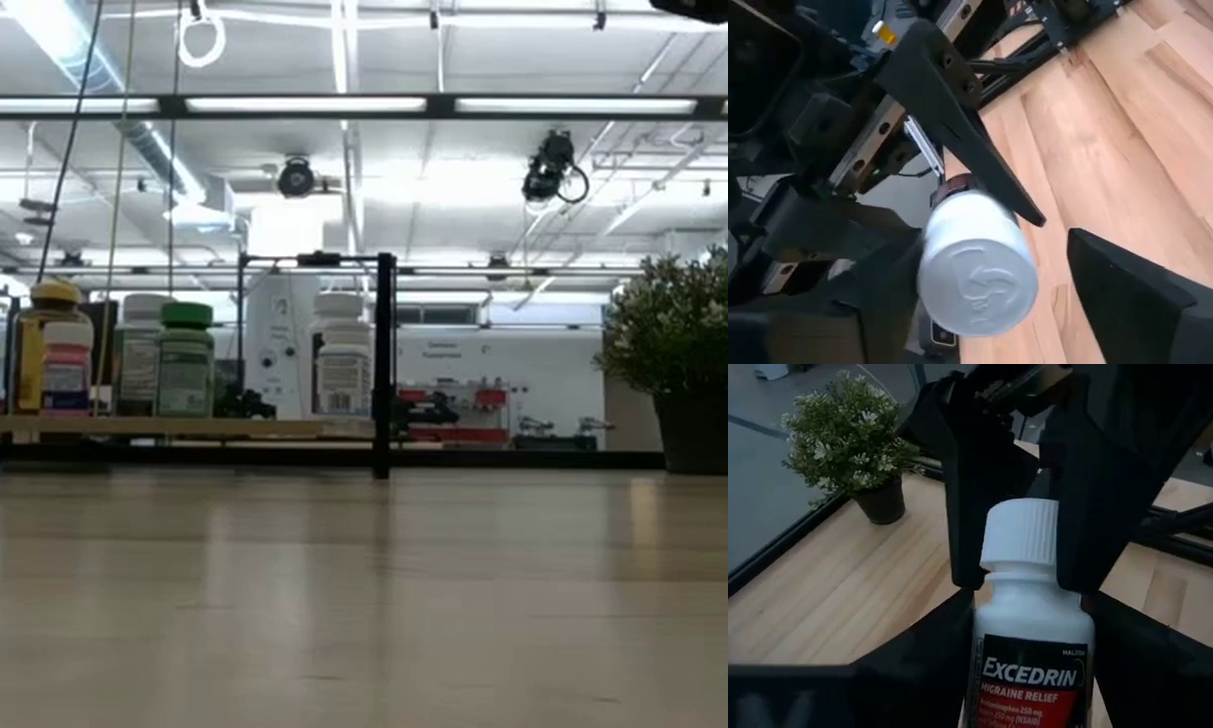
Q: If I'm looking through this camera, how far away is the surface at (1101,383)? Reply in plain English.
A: Seen from the camera, the surface at (1101,383) lies at a depth of 0.074 metres.
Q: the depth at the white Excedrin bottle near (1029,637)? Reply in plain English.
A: The camera sees the white Excedrin bottle near (1029,637) at a depth of 0.078 metres.
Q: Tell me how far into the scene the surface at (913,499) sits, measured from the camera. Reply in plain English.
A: The z-distance from the camera to the surface at (913,499) is 0.615 metres.
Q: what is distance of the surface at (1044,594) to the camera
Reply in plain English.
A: From the lens, the surface at (1044,594) is about 0.083 metres away.
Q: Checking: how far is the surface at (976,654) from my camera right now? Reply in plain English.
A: From the viewpoint of this photo, the surface at (976,654) is 0.084 metres away.
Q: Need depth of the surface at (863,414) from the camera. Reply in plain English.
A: From the viewpoint of this photo, the surface at (863,414) is 0.443 metres away.
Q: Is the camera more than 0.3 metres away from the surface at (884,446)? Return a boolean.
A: true
